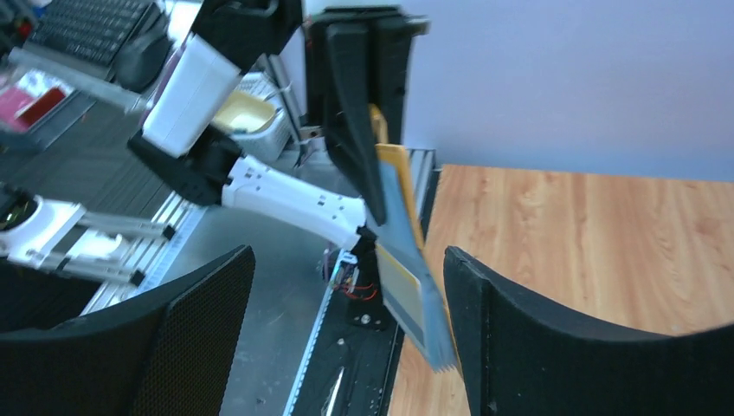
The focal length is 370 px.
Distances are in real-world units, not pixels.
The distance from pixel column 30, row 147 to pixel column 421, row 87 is 344.7 cm.
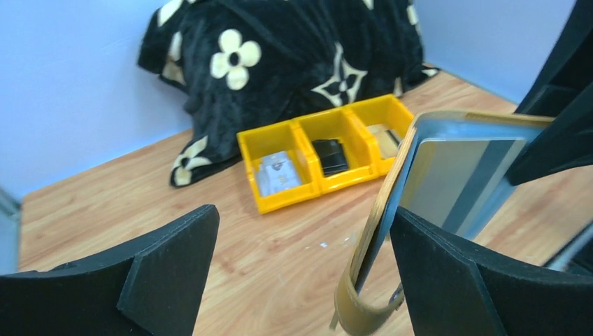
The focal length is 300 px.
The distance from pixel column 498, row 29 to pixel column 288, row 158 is 66.0 cm.
